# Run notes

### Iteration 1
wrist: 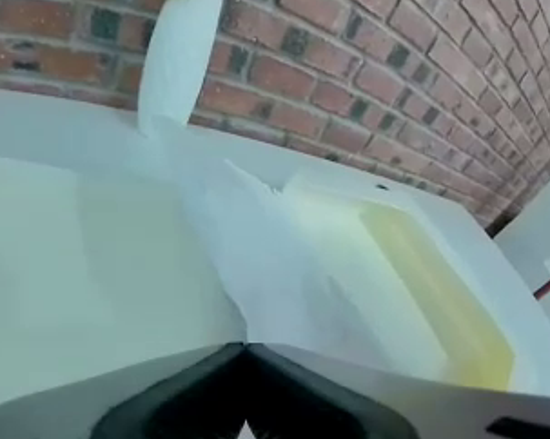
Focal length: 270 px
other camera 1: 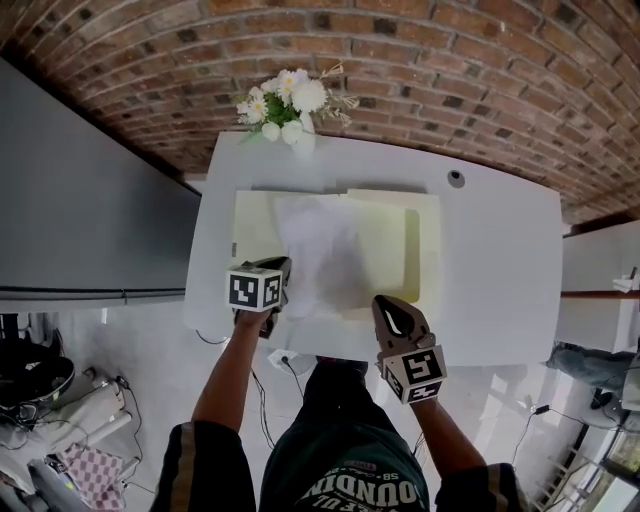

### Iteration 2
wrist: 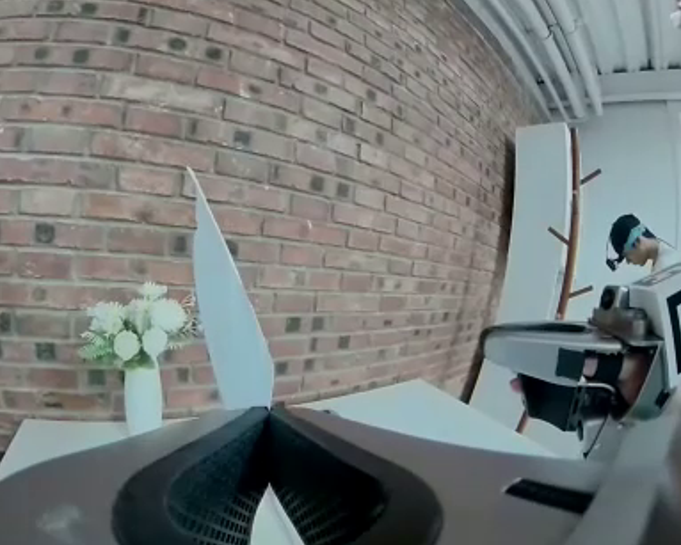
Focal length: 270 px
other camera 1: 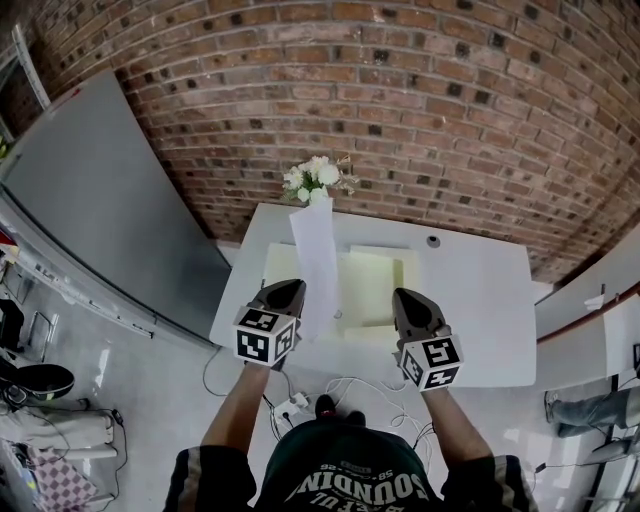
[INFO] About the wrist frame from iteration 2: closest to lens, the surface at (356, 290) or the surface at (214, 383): The surface at (214, 383)
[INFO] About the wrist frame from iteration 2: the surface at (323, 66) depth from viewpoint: 592 millimetres
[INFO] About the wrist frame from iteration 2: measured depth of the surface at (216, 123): 456 millimetres
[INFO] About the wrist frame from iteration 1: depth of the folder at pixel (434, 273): 329 millimetres
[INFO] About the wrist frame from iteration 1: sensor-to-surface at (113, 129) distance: 297 millimetres
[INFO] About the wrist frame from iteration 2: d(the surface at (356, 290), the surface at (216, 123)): 548 millimetres
